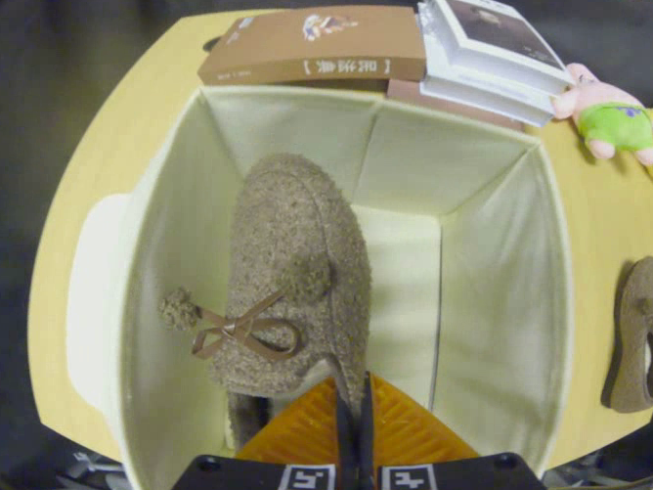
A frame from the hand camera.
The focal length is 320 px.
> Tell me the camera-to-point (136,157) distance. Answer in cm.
32.2
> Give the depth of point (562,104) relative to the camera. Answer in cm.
35.2
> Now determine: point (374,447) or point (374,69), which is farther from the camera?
point (374,69)
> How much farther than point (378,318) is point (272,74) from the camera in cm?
6.4
